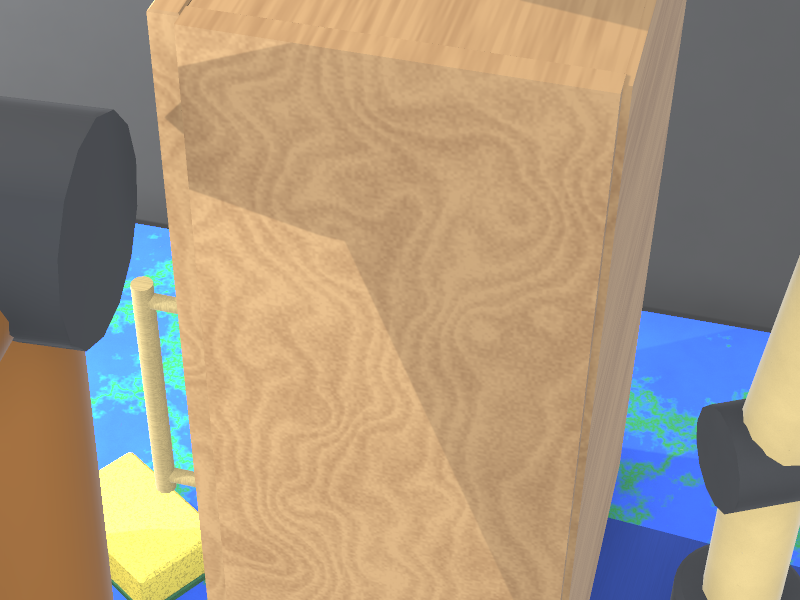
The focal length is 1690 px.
Input: Need depth of the sponge seen at (149, 534) from the camera.
A. 26 cm B. 52 cm C. 106 cm
Output: C
Input: Tell me the distance between the sponge seen at (149, 534) and pixel (389, 104).
A. 73 cm B. 32 cm C. 22 cm D. 49 cm
Output: D
Input: Report the depth value at pixel (45, 489).
A. 71 cm B. 48 cm C. 107 cm D. 32 cm
Output: A
Input: For this photo, is pixel (389, 104) or pixel (674, 215) closer to the camera?
A. pixel (389, 104) B. pixel (674, 215)
Output: A
Input: Compute the depth of pixel (91, 239) in camera coordinates.
A. 33 cm B. 91 cm C. 65 cm D. 46 cm
Output: C
